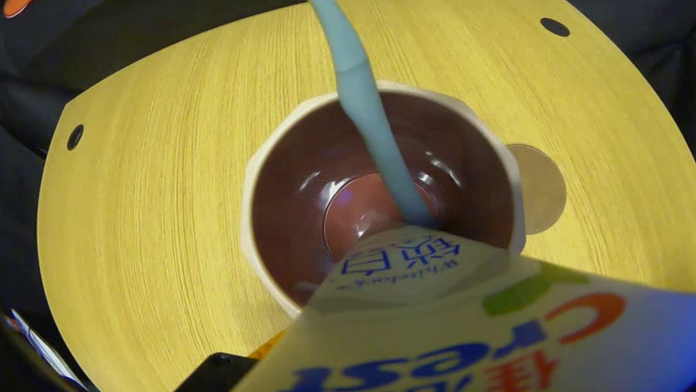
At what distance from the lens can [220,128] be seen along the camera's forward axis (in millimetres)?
346

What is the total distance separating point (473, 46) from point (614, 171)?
0.30 metres

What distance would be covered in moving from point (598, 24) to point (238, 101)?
73.2 cm

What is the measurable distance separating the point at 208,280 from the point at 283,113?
0.836ft

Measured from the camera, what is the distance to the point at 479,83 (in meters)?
0.32

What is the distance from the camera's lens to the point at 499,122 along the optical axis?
30.9cm

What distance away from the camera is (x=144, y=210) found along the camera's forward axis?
334mm

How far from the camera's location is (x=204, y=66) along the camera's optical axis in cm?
37.1

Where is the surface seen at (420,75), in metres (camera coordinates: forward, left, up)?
(0.329, -0.090, 0.176)

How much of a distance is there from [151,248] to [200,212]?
10.8 cm

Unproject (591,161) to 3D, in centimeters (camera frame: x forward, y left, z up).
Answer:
(28.6, -33.5, 4.9)

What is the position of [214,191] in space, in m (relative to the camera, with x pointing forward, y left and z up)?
(0.331, 0.167, 0.003)

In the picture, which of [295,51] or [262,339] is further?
[295,51]

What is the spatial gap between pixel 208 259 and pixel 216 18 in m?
0.43

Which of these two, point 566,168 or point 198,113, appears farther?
point 198,113

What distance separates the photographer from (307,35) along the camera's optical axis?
36.3 centimetres

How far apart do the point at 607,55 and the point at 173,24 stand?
80.8 cm

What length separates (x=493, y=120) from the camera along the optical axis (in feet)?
1.02

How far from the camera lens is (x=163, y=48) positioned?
1.285ft

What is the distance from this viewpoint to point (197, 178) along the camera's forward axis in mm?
336
